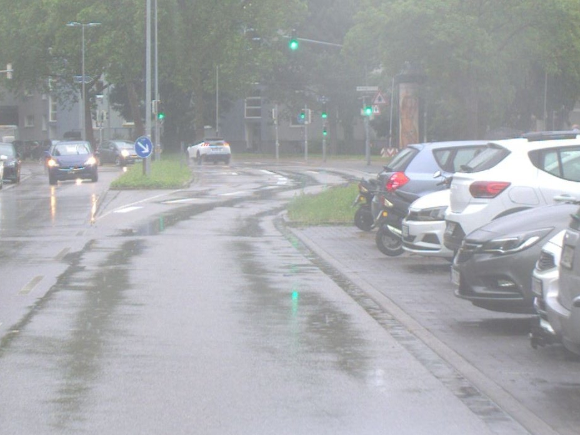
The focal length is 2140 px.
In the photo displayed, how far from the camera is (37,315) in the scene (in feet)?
60.0

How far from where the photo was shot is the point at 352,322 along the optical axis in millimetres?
17803

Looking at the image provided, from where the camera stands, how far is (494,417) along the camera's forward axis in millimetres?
11896

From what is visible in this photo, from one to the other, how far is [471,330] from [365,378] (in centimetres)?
349

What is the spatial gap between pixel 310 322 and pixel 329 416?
19.2 feet

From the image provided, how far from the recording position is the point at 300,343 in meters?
16.0

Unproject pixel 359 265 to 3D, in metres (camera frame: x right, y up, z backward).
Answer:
(0.81, -0.57, -25.31)

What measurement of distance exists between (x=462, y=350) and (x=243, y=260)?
10.9 metres

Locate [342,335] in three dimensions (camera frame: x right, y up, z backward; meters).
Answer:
(0.41, -0.91, -16.72)

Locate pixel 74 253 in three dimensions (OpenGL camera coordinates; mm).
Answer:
(-2761, -460, -27374)

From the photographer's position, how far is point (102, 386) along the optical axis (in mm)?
13171

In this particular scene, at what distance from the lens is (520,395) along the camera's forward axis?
12.8 m

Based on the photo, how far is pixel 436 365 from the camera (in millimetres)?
14543

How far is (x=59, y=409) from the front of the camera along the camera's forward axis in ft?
39.2

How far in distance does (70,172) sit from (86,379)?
61321 millimetres

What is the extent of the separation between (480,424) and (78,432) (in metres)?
2.26

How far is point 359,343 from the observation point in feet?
52.9
